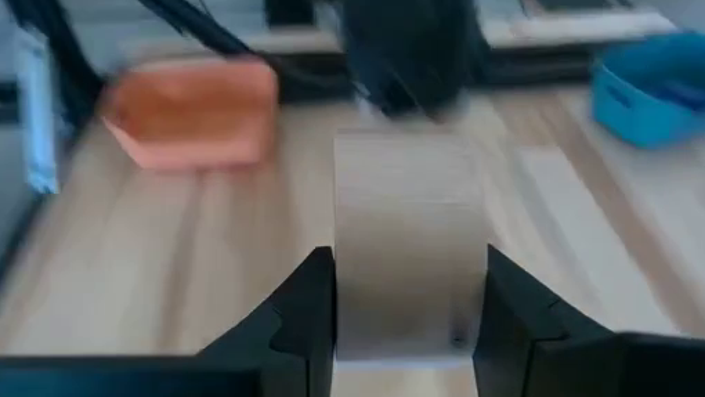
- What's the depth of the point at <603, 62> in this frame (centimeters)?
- That's 46.4 cm.
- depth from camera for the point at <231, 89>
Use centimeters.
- 46.7 cm or so.
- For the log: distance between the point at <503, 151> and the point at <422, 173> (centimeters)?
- Around 38.6 cm.
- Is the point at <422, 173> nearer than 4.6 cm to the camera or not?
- no
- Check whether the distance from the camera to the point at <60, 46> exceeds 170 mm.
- yes
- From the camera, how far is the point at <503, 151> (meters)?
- About 0.453 m.
